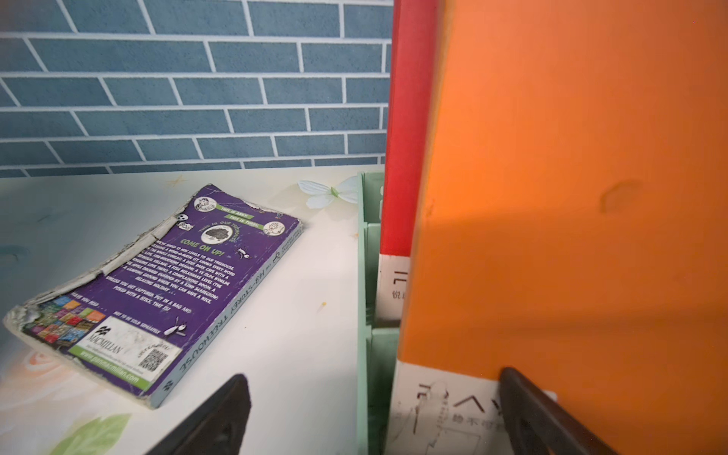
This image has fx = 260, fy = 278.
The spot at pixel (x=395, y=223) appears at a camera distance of 13 centimetres.
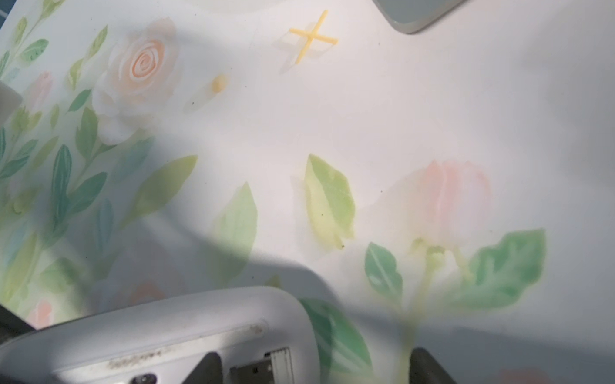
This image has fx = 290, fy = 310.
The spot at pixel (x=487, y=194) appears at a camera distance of 11 centimetres.
